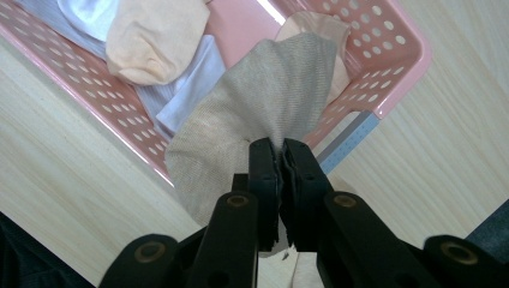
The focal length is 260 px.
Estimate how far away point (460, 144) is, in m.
0.298
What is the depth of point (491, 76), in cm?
29.0
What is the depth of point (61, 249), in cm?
27.0
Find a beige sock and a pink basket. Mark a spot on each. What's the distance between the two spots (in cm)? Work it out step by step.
Beige sock: pixel (157, 27), depth ~ 22.7 cm
Pink basket: pixel (388, 47), depth ~ 22.2 cm
Gap in the image plane ~ 20.0 cm
Depth gap = 22.7 - 22.2 = 0.5 cm
Distance = sqrt(gap in the image plane**2 + depth gap**2) = sqrt(20.0**2 + 0.5**2) = 20.0 cm
